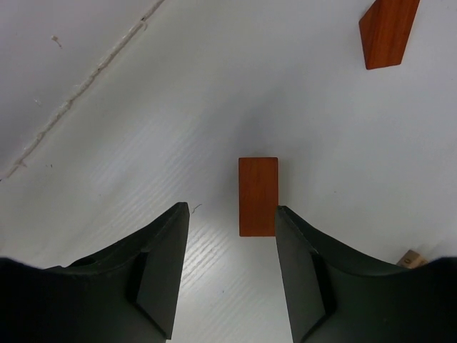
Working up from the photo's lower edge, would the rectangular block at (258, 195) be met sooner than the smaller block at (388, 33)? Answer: yes
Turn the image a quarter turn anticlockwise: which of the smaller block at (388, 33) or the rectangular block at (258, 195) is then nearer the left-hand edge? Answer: the smaller block
